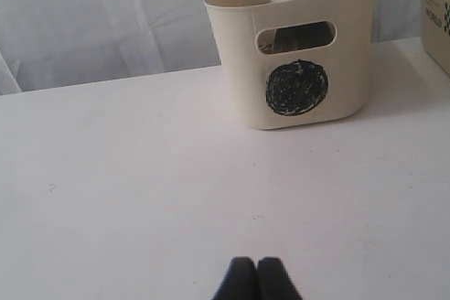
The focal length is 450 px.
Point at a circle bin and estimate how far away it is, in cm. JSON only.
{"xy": [294, 57], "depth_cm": 45.0}
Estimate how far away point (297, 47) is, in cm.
45.5
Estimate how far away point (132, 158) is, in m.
0.511
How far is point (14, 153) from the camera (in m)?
0.566
